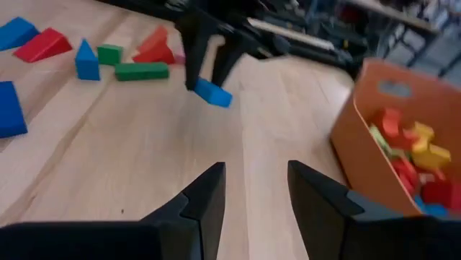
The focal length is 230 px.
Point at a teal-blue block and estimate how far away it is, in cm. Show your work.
Pixel: (87, 63)
Edges: (75, 61), (97, 58)
Size in pixels = √((97 − 75)² + (61 − 58)²) = 22 px
True size ≈ 2.6 cm
Depth = focal length × true size ÷ size in pixels = 230 × 2.6 ÷ 22 = 27.2 cm
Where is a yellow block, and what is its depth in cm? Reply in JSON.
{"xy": [431, 158], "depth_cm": 32.1}
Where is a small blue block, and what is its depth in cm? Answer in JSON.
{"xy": [13, 127], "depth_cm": 22.1}
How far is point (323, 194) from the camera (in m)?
0.072
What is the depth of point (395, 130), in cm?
35.2
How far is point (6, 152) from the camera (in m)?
0.212
